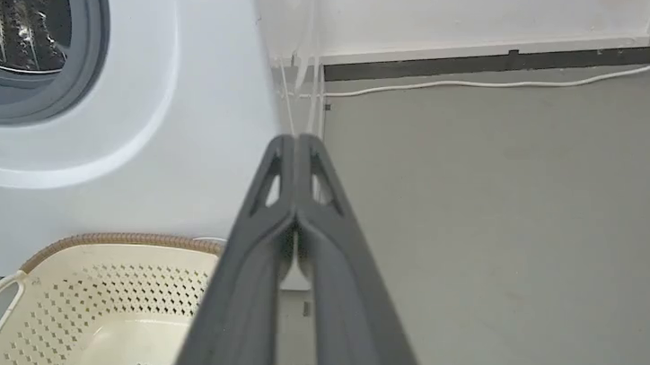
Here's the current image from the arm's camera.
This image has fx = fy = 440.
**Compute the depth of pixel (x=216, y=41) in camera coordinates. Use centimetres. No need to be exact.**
34 cm

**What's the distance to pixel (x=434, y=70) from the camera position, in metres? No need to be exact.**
0.93 m

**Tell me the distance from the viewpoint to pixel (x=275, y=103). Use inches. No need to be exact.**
15 in

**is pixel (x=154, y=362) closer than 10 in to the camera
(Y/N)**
N

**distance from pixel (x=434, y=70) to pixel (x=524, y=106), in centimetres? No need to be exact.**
19 cm

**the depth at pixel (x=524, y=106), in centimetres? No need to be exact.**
86 cm

